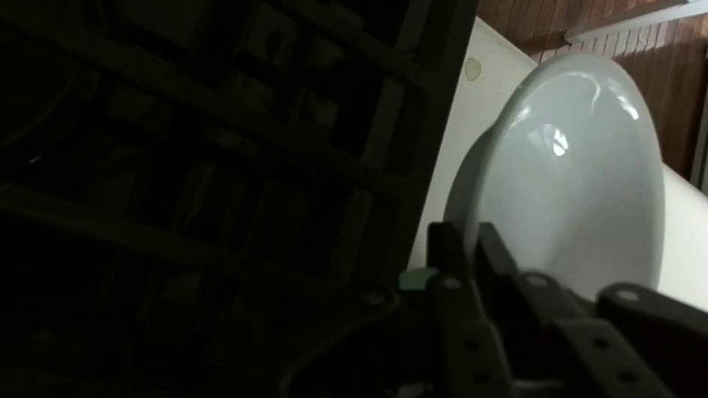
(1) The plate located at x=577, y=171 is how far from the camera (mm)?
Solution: 206 millimetres from the camera.
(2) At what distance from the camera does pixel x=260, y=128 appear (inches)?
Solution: Depth: 8.2 inches.
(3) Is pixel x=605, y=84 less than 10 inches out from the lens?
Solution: yes
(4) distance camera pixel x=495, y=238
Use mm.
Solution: Roughly 155 millimetres.
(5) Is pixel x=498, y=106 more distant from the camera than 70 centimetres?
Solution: no
